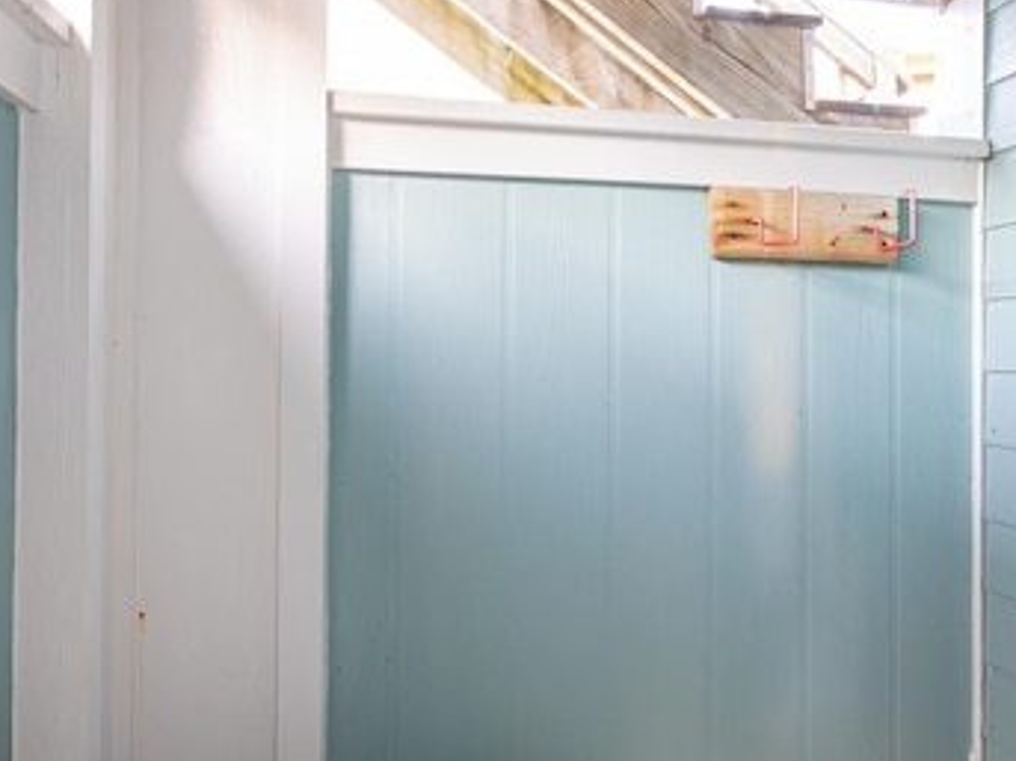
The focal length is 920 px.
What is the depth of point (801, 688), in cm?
168.8
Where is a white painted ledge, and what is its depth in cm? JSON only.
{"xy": [641, 146], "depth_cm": 162.8}
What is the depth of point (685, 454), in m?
1.647
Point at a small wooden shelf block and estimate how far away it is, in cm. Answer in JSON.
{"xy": [807, 226], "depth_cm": 167.4}
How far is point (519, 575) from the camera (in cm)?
158.2
